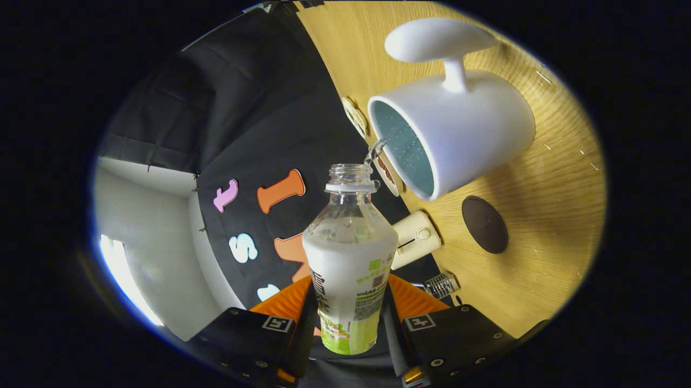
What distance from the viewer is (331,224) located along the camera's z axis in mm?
96

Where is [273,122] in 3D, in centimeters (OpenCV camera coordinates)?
(-47.6, -56.6, 93.8)

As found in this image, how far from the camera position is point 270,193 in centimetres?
86.5

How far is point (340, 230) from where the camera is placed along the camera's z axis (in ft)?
0.304

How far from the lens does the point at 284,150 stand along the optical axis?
34.66 inches

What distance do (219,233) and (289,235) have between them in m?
0.655

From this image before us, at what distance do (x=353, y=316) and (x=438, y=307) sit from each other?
0.059 m

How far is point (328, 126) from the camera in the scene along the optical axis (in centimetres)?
83.4

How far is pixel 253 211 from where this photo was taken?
88.4 cm

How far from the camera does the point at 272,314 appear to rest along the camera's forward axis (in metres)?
0.075

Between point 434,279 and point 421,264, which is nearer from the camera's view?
point 434,279

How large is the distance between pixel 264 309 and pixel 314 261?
0.051 meters

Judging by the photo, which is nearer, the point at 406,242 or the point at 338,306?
the point at 338,306

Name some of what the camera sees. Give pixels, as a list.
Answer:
- clear plastic bottle (351,258)
- white cup (453,129)
- dark round coaster (485,224)
- wooden table (545,215)

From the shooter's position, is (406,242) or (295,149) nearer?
(406,242)

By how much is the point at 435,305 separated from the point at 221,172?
55.49 inches

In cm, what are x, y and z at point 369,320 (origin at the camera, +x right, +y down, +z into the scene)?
(1.5, 10.8, 10.7)

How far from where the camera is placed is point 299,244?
2.522 ft
